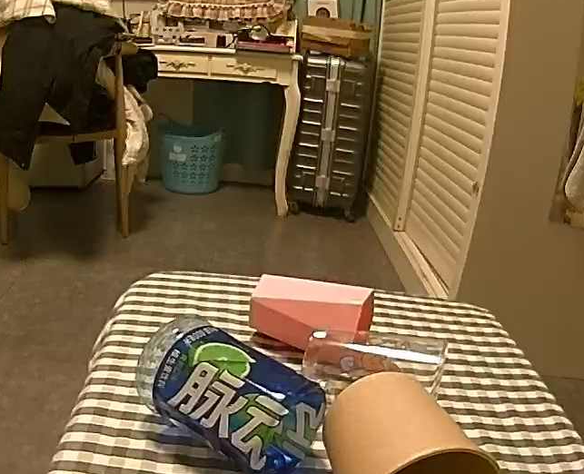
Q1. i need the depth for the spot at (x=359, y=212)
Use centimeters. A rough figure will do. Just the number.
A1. 254

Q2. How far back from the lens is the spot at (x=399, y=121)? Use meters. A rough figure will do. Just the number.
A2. 2.19

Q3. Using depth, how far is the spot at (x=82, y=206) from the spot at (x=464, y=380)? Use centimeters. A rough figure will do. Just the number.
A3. 209

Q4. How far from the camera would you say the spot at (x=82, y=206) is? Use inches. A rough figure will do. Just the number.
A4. 89

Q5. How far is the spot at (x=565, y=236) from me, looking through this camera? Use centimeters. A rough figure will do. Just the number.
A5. 131

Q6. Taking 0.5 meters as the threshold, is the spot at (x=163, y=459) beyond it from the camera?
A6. no

